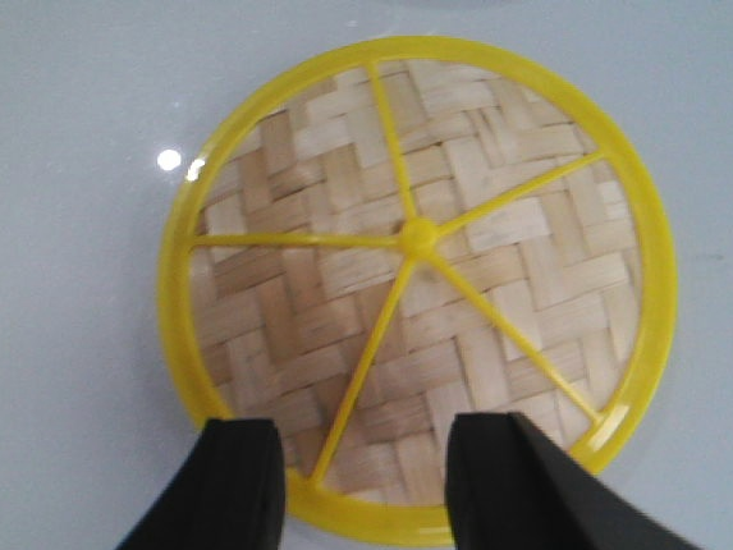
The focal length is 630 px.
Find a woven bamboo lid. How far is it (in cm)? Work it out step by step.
Pixel: (411, 252)
Edges: (189, 298), (669, 245)
Apparent size = √((669 − 189)² + (298 − 245)²) = 483 px
Actual size ≈ 20.2 cm
Distance from the camera = focal length × actual size ÷ apparent size = 630 × 20.2 ÷ 483 = 26.3 cm
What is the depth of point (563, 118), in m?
0.283
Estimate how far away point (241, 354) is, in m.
0.249
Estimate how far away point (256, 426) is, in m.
0.107
